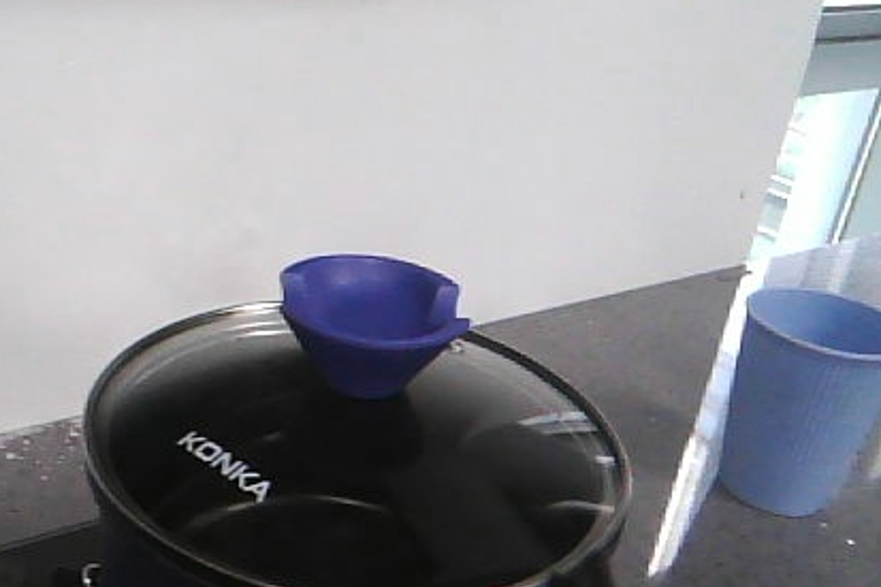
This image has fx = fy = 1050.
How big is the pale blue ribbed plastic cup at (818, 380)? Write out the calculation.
Actual size ~ 12.2 cm
Edge pixels: (794, 514), (835, 294)
Size in the image = sqrt((835 - 794)**2 + (514 - 294)**2) = 224 px
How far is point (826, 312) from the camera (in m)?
0.579
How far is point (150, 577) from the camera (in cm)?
28.1
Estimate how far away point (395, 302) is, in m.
0.317
